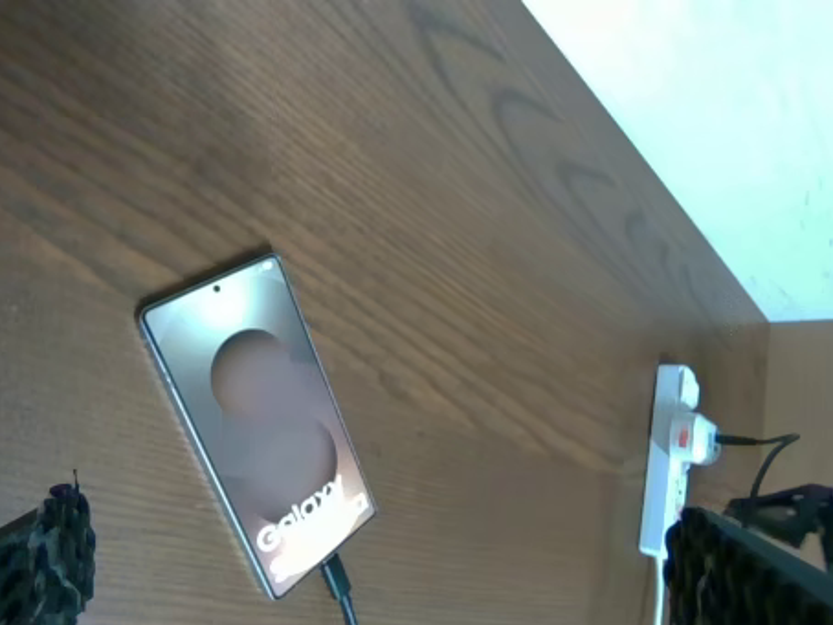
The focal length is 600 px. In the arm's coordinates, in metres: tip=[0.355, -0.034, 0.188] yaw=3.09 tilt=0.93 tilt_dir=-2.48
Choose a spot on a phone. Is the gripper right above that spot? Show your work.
Phone: at (228, 338)
Spot straight below the gripper: (30, 445)
Error right in the image ≈ 0.079 m
Error up in the image ≈ 0.047 m
Image right, in the arm's axes = (cos(yaw), sin(yaw)) = (cos(3.09), sin(3.09)) = (-0.999, 0.052)
Image up, in the arm's axes = (-sin(yaw), cos(yaw)) = (-0.052, -0.999)
Move = error right × image right + error up × image up = 0.079 × (-0.999, 0.052) + 0.047 × (-0.052, -0.999) = (-0.081, -0.043) m
Goal = tip + move = (0.355, -0.034) + (-0.081, -0.043) = (0.274, -0.077) m
Length of the move = √((-0.081)² + (-0.043)²) = 0.092 m
Lined up (within 0.02 m)? 0.092 ≥ 0.02, so no
